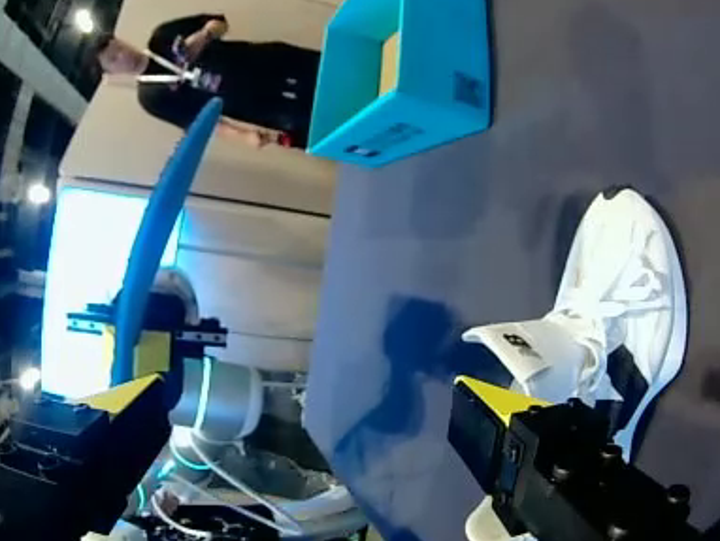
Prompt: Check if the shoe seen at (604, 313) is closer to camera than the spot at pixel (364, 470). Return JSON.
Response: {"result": true}

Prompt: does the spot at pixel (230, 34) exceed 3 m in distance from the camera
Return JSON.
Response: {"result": false}

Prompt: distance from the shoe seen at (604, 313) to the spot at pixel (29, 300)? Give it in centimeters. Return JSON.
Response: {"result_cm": 556}

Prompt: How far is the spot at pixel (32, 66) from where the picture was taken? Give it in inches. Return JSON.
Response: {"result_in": 119}

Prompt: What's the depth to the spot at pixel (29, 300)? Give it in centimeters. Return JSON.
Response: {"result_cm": 373}

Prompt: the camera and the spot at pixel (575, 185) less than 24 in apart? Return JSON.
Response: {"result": true}

